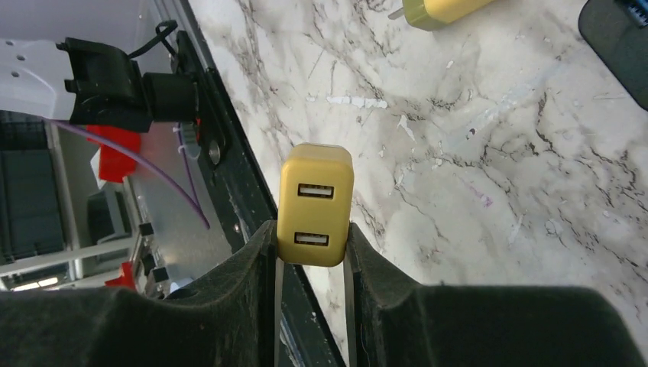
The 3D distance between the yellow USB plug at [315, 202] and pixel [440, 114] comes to 11.4 cm.
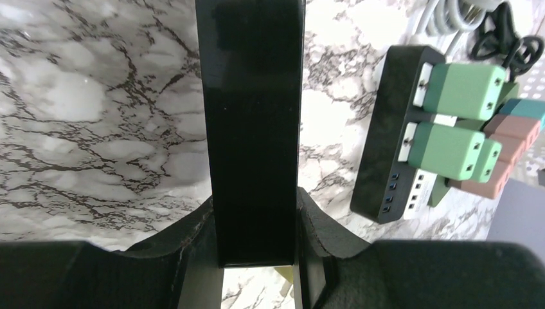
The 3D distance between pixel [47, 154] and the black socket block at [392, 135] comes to 23.2 cm.
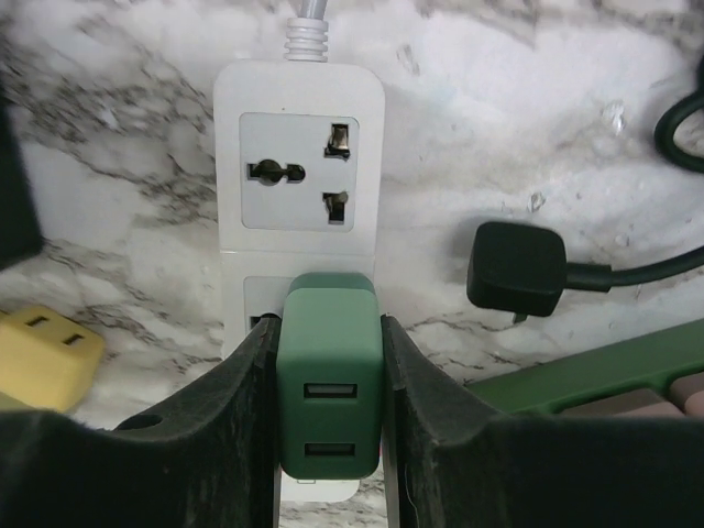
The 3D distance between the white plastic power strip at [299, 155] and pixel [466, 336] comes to 12.5 cm.
